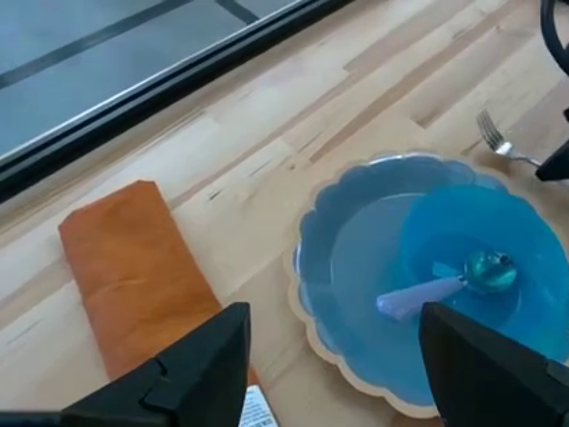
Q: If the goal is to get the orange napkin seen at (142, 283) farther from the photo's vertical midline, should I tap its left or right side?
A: right
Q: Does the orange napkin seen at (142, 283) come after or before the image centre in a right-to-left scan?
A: after
